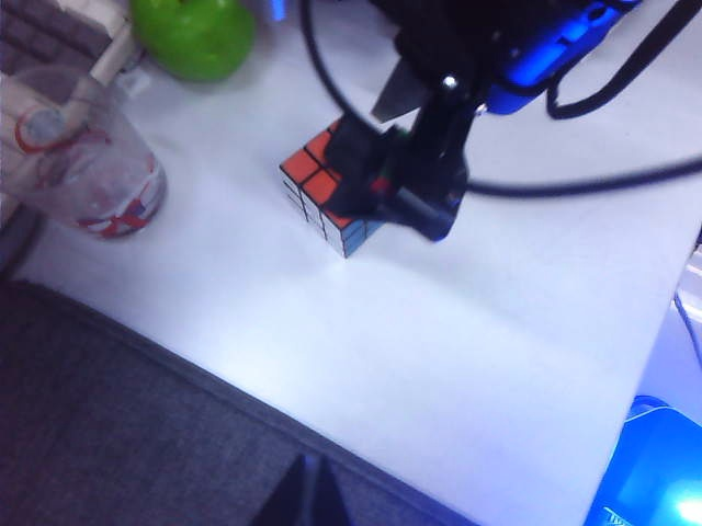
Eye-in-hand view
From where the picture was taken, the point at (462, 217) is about 13.9 inches away.
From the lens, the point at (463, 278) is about 13.4 inches away.
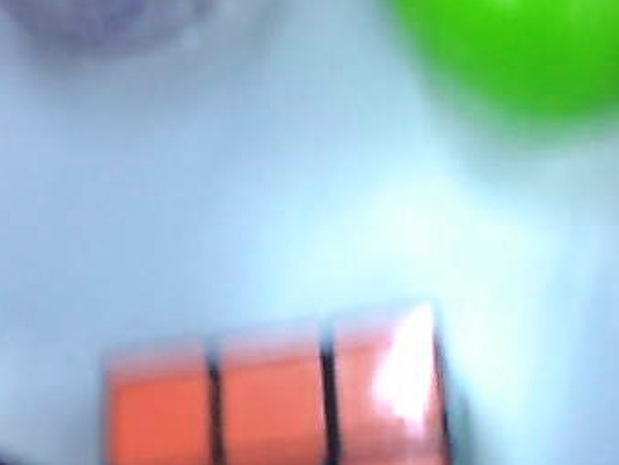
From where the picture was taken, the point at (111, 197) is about 9.2 inches away.
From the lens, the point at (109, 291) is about 8.8 inches away.
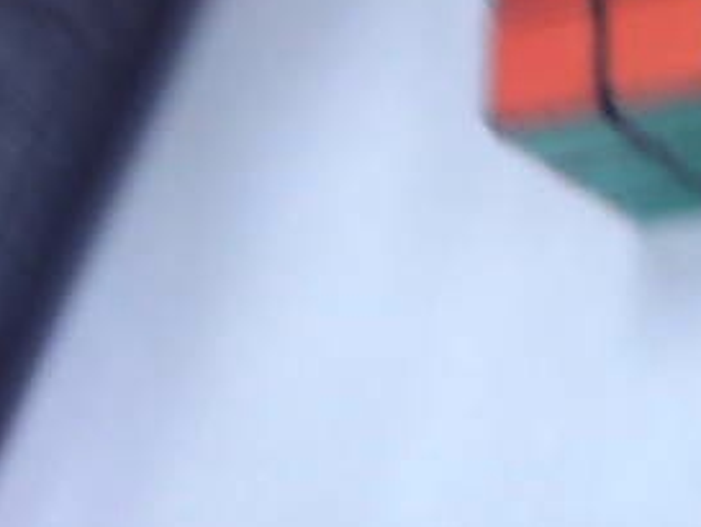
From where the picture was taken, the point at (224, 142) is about 11.0 inches away.
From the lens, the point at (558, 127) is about 6.7 inches away.
